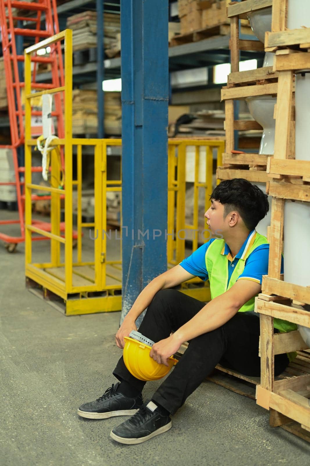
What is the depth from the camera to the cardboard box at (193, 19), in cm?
721.1
